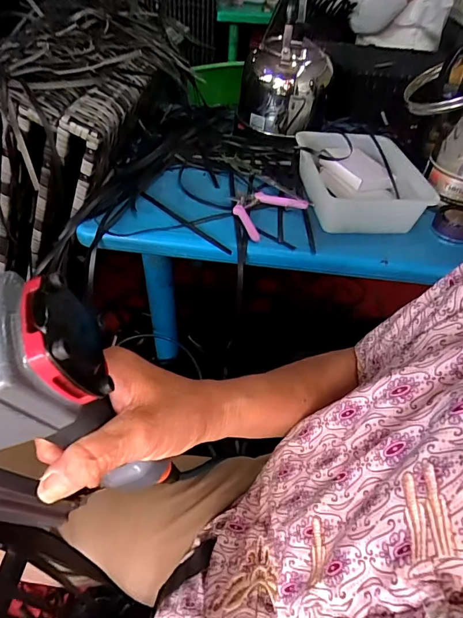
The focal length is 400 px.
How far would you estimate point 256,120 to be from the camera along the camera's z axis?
89.0 cm

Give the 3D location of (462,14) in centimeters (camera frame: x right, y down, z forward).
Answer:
(93.0, -118.2, 160.1)

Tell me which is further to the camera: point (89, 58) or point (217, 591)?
point (89, 58)

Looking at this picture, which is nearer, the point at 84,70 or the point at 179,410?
the point at 179,410

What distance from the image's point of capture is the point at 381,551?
18.3 cm

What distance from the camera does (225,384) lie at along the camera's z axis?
0.305 m

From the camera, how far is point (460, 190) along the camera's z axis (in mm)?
758

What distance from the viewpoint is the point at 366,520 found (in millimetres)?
195

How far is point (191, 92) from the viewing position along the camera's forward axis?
3.273ft

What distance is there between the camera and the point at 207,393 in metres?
0.276

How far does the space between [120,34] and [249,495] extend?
934mm

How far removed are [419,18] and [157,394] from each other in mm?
1866

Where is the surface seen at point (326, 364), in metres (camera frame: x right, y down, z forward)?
(0.091, 0.053, 0.379)

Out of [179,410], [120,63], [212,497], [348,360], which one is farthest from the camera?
[120,63]

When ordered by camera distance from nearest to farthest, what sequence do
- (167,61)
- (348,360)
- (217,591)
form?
(217,591) → (348,360) → (167,61)

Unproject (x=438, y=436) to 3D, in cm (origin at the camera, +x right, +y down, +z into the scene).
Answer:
(9.5, 5.9, 18.3)

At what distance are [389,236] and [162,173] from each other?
1.533 ft

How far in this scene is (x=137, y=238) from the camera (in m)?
0.678

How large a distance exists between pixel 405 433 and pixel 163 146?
0.832 m

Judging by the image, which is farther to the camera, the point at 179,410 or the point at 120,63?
the point at 120,63

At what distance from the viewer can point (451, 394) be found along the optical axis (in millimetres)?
193

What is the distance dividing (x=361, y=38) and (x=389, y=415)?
5.786ft

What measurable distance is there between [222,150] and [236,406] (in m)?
0.717
